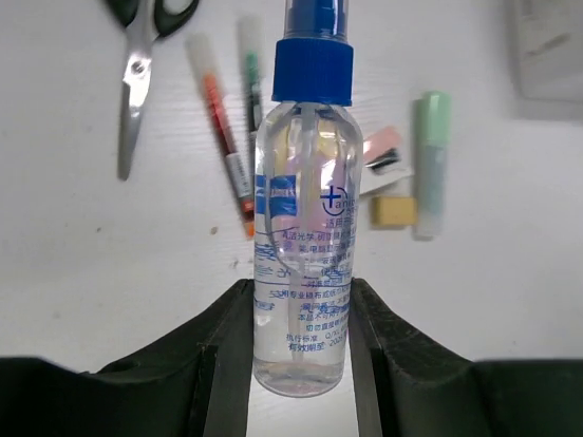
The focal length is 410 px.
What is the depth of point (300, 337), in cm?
11.8
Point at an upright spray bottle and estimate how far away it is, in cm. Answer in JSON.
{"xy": [302, 246], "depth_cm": 11.0}
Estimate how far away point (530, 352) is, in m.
0.385
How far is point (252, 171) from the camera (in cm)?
29.0
